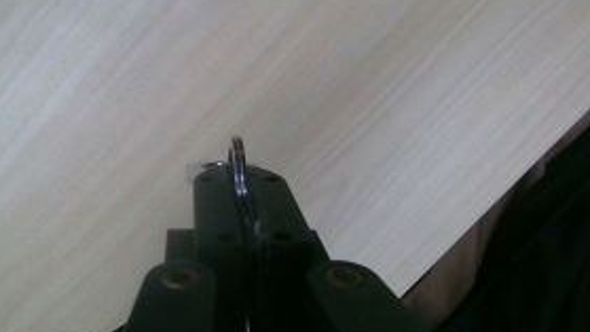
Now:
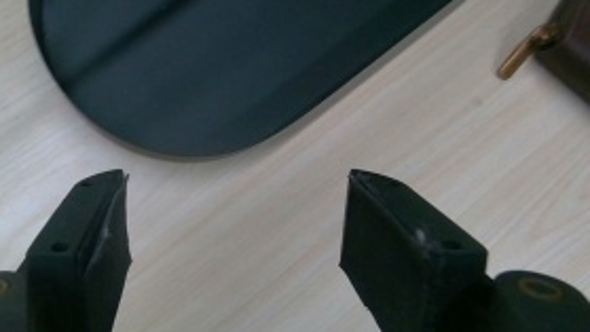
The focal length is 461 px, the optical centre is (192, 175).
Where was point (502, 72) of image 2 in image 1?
out of view
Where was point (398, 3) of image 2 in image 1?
out of view
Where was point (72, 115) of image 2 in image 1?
out of view
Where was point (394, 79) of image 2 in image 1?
out of view
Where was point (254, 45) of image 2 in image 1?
out of view
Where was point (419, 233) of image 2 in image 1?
on the gripper
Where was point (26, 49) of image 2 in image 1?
out of view
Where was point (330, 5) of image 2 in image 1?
out of view
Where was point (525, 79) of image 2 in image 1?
out of view
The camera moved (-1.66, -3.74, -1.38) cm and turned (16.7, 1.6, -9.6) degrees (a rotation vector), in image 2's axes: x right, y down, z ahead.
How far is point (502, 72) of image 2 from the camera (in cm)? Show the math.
Match in image 1: out of view, so can't triangulate
Depth by eye ~ 26.1 cm
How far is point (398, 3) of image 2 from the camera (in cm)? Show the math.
Match in image 1: out of view, so can't triangulate
Depth by eye ~ 25.7 cm
